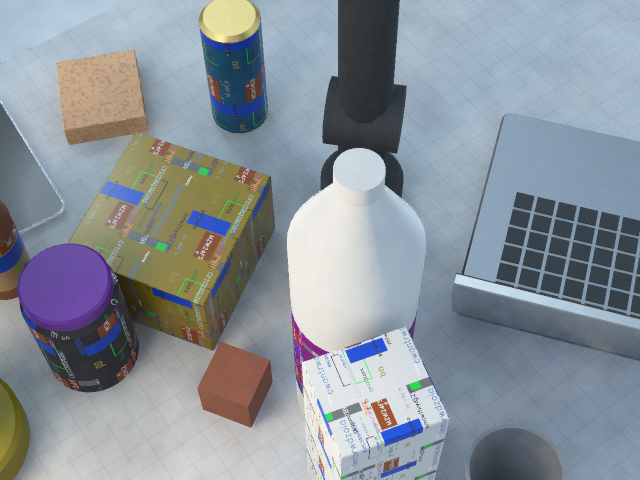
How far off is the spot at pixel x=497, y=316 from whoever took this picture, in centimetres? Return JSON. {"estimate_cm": 84.2}
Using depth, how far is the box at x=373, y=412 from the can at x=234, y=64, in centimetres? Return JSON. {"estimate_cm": 38.9}
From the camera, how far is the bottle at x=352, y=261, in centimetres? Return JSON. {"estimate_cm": 63.6}
